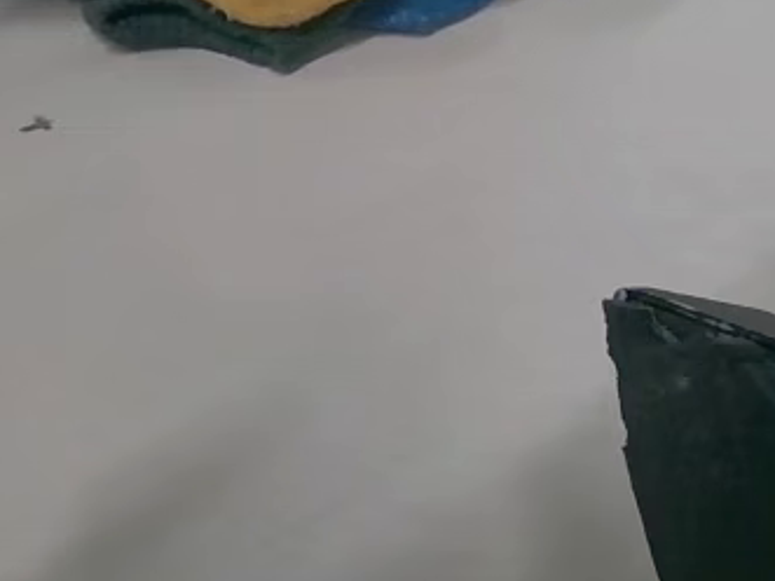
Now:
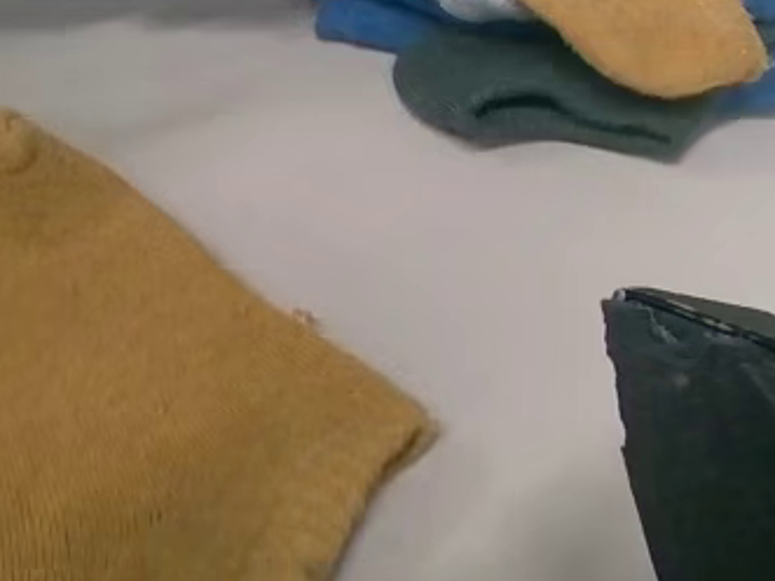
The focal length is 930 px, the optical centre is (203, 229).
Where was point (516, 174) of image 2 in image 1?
[408, 68]
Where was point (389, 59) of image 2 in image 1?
out of view
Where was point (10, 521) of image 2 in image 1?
out of view
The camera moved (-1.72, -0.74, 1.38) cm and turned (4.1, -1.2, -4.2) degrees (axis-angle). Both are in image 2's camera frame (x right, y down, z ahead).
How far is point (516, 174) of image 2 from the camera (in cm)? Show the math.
Match in image 1: (408, 68)
Lens distortion: small
With the camera's turn undone = (408, 68) rotated by (-4.1, 1.2, 4.2) degrees = (435, 151)
Parallax in x = 435 - 516 = -81 px
Pixels from centre = 435 - 203 = 232 px
Depth = (focal length * move right - pixels from centre * move ahead) / parallax = (930 * (-1.72) - 232 * 1.38) / (-81) = (-1599.6 - 320.16) / (-81) = -1919.76 / (-81) = 23.7 cm
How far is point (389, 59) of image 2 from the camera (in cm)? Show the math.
Match in image 1: out of view, so can't triangulate
Depth by eye ≈ 29.0 cm
